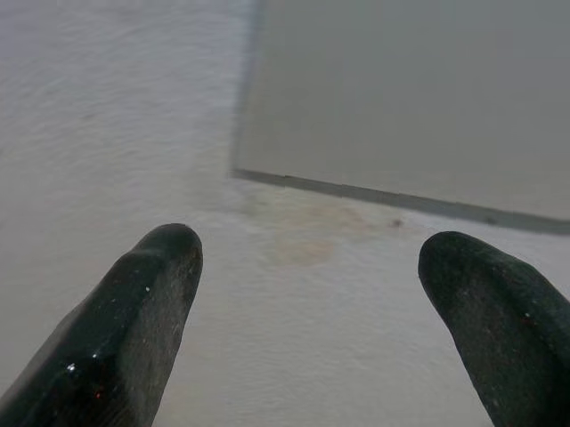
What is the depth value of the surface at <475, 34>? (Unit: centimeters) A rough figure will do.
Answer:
The surface at <475, 34> sits about 14 centimeters away.
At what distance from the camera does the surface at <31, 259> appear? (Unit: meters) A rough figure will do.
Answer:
0.19 meters.
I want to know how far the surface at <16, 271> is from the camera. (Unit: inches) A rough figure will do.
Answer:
7 inches from the camera.
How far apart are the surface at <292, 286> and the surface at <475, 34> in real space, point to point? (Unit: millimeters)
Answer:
Best guess: 144 millimeters.
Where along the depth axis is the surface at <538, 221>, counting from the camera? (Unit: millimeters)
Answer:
The camera is 185 millimeters from the surface at <538, 221>.
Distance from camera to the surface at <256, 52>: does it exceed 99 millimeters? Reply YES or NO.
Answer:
YES
